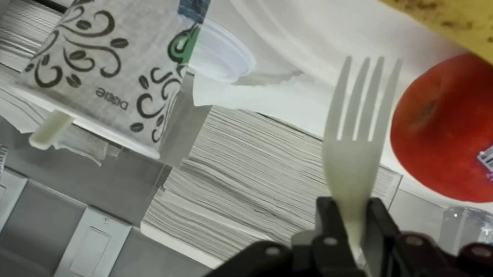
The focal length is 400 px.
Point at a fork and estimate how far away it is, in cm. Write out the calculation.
Location: (354, 141)
Endpoints: (322, 148), (379, 160)
Size in the image = sqrt((379 - 322)^2 + (160 - 148)^2) = 58 px
Physical size ≈ 2.3 cm
Distance = focal length * physical size / size in the image = 400 * 2.3 / 58 = 15.9 cm
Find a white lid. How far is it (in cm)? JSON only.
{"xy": [222, 61], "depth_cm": 32.9}
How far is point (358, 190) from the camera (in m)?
0.162
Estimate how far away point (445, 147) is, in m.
0.186
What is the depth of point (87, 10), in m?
0.213
